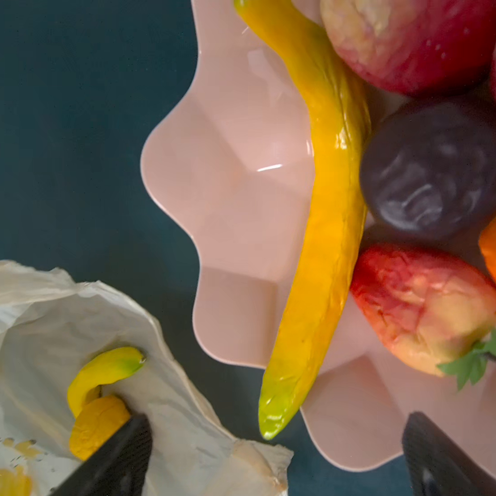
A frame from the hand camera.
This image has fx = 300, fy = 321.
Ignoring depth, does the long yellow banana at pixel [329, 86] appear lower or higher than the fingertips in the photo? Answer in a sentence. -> In the photo, the long yellow banana at pixel [329, 86] appears higher than the fingertips.
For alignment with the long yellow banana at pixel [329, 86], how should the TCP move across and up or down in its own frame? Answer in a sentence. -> It's 2.7 cm right and 9.4 cm up in the gripper's frame.
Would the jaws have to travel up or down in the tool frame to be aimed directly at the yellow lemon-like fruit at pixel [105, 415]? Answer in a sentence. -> You'd move down.
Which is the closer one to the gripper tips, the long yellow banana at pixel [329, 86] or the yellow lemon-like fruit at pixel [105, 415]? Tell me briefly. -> the long yellow banana
